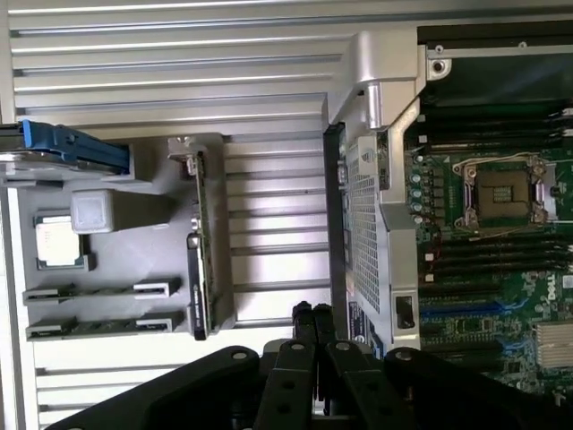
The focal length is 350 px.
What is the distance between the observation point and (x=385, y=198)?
22.2 cm

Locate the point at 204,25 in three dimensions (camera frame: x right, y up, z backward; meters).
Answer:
(-0.085, 0.203, -0.367)

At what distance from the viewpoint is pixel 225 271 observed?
369 millimetres

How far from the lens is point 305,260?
1.233ft

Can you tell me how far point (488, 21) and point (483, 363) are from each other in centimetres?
35.9

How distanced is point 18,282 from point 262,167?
28.9 centimetres

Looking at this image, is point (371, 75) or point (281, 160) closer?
point (371, 75)

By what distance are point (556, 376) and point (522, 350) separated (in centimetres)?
4.6

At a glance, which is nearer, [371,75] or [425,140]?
[371,75]

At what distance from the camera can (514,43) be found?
20.7 cm

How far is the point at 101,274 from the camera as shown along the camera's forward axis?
36.6 cm

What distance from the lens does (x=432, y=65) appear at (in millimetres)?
209

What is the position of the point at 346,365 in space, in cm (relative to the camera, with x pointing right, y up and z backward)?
(1.7, -4.1, -9.7)

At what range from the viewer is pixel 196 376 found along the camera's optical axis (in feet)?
0.291

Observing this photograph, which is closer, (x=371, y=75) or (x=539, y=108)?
(x=371, y=75)

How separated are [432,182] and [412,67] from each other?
0.574 feet

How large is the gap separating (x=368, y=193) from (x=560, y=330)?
0.932 ft

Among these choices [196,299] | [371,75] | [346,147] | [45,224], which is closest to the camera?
[371,75]

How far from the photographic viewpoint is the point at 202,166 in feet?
1.060

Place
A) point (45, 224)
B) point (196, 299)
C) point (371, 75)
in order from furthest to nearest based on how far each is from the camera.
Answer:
point (45, 224) → point (196, 299) → point (371, 75)

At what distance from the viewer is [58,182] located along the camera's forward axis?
1.167 feet

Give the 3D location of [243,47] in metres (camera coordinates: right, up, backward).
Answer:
(-0.044, 0.179, -0.367)

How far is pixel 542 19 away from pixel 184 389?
0.474m
